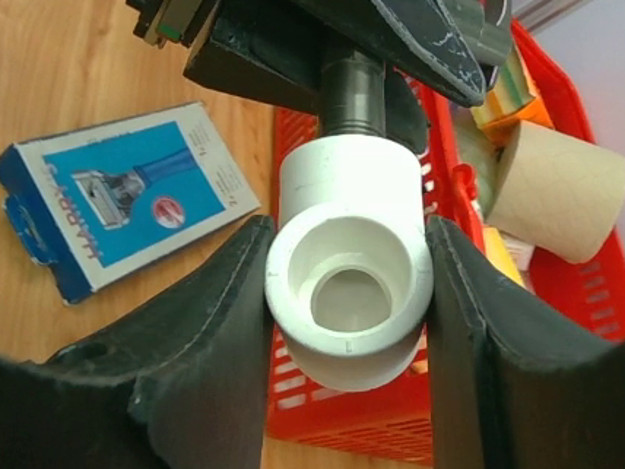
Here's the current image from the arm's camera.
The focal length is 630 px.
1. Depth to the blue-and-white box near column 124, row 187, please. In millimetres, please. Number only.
473
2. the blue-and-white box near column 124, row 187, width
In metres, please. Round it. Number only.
0.11
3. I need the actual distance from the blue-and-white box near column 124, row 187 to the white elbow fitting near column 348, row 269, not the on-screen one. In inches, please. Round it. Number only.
15
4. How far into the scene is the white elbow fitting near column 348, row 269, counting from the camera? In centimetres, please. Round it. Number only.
14
